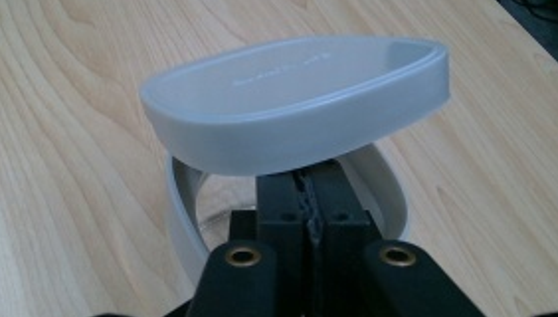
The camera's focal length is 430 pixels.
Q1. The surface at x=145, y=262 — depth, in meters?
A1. 0.221m.

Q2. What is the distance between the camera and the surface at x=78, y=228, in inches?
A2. 8.7in.

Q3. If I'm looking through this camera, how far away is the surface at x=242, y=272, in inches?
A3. 2.6in.

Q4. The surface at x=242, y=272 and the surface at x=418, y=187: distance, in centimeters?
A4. 23.4cm.

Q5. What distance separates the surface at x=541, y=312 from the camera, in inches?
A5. 10.1in.

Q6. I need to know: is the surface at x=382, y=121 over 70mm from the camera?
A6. Yes.

